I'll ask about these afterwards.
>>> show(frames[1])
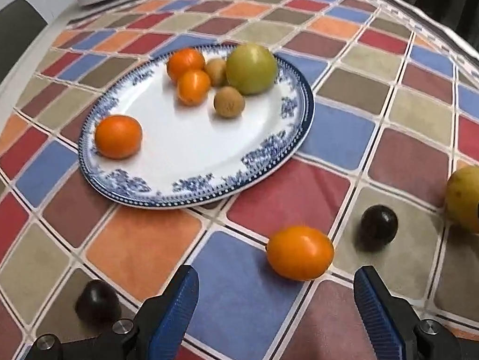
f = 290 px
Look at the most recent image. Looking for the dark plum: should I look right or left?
left
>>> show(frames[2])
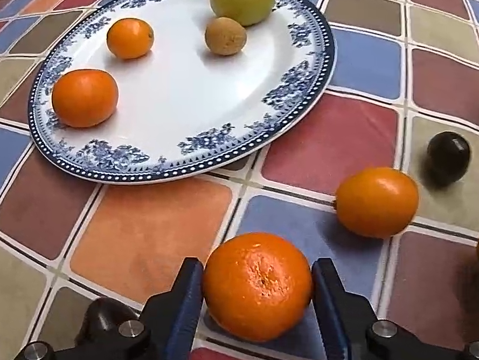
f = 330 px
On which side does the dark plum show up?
right
